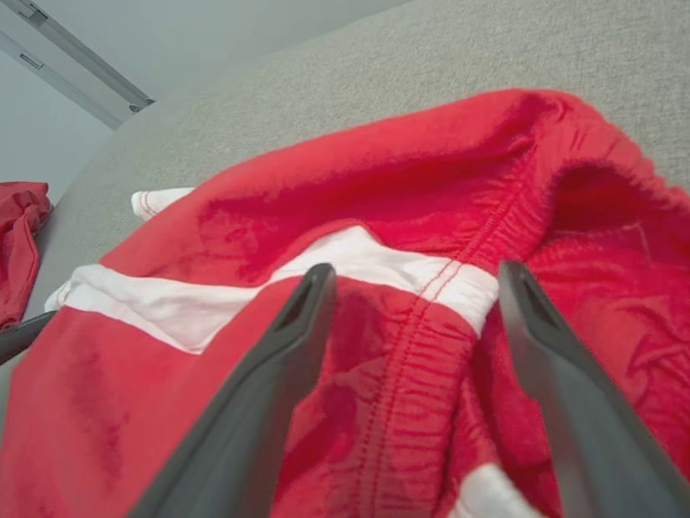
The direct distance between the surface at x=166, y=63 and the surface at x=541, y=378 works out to 40.7 inches.
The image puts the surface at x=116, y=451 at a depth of 6.2 inches.
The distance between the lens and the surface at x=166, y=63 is 35.9 inches.
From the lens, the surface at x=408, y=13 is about 11.3 inches away.
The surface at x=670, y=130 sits 4.9 inches from the camera.
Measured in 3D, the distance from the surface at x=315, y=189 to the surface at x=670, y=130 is 4.9 inches.
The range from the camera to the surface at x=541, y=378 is 2.9 inches.
